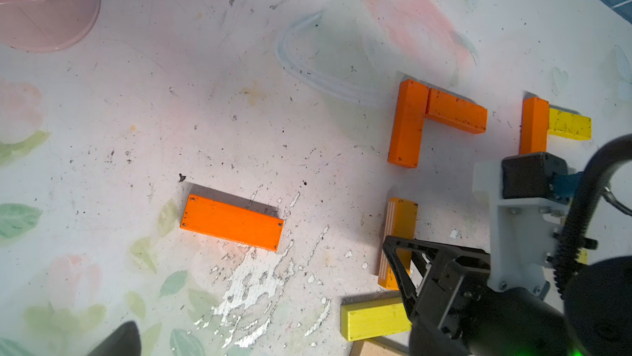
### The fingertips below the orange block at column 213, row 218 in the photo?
yes

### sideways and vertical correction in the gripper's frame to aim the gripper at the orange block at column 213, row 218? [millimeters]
52 millimetres left; 64 millimetres down

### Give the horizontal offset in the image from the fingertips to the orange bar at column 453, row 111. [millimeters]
210 millimetres right

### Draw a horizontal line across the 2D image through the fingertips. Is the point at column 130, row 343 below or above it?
below

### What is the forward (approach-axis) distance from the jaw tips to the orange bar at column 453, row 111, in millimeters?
259 millimetres

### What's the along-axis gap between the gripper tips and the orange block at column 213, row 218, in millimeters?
139 millimetres

